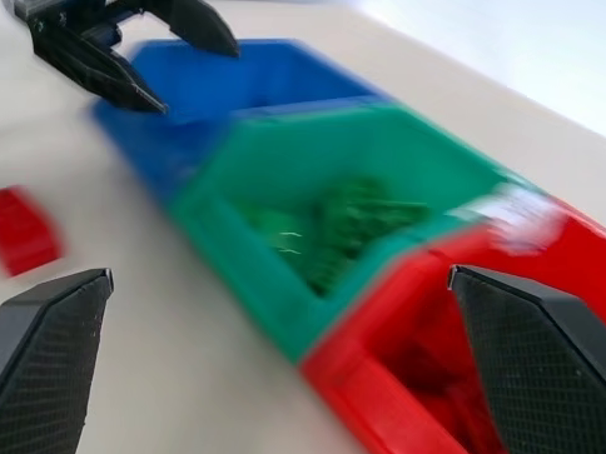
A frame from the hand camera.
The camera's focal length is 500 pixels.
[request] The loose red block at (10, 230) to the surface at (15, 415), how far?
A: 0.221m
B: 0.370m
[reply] A
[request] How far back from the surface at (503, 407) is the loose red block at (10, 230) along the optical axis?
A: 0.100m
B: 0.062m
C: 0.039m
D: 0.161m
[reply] D
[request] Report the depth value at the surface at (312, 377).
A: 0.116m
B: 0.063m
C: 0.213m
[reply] C
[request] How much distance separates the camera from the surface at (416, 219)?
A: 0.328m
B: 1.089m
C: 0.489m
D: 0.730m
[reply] A
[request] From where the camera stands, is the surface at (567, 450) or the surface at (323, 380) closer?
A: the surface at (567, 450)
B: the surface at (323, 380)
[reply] A
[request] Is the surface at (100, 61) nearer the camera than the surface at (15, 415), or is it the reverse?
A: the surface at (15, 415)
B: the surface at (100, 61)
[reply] A
